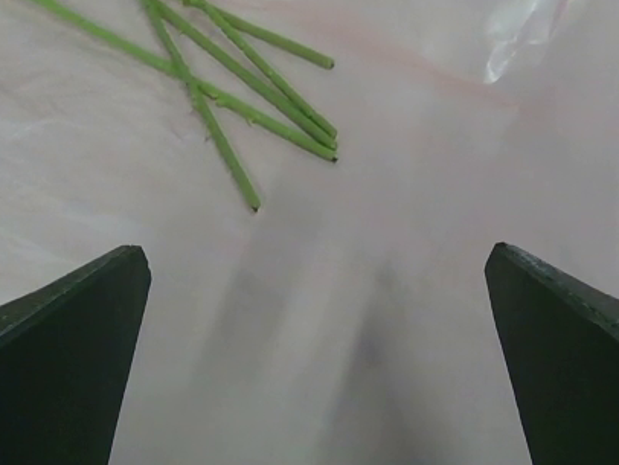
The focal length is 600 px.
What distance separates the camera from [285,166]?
26.4cm

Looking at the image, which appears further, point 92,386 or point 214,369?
point 214,369

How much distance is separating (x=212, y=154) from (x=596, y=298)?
0.192 meters

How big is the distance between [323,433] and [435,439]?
3.7 cm

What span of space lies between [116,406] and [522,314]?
9.0cm

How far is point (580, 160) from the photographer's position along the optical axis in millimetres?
268

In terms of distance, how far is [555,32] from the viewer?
0.301 m

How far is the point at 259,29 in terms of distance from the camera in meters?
0.310

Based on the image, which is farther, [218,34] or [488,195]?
[218,34]

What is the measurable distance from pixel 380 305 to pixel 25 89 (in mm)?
198

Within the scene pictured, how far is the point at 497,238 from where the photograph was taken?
0.809ft

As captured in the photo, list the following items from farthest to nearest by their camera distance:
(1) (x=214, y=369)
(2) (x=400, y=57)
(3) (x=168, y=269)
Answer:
(2) (x=400, y=57), (3) (x=168, y=269), (1) (x=214, y=369)

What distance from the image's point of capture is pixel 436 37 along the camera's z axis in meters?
0.309

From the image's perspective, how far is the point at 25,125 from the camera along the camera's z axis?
0.890 ft

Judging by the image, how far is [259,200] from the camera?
25.5 cm

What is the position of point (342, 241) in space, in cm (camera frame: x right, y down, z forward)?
(1.3, 0.4, 24.5)

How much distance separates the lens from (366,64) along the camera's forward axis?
0.987 feet

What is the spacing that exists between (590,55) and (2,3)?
1.027 ft

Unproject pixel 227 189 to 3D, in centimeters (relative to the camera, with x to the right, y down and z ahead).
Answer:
(-3.5, -1.9, 25.7)

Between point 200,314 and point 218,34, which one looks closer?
point 200,314

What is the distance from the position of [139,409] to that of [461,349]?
115 millimetres

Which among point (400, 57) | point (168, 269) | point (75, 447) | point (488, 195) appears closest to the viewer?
point (75, 447)

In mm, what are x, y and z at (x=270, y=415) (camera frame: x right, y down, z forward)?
(-13, 62, 207)
